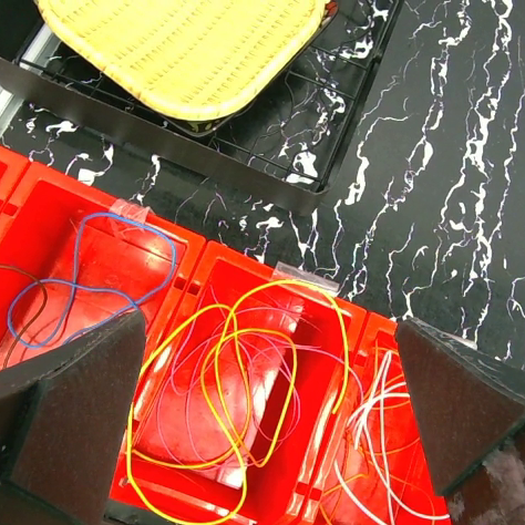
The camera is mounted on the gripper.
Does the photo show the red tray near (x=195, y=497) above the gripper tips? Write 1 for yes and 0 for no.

0

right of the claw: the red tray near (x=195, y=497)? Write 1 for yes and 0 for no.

0

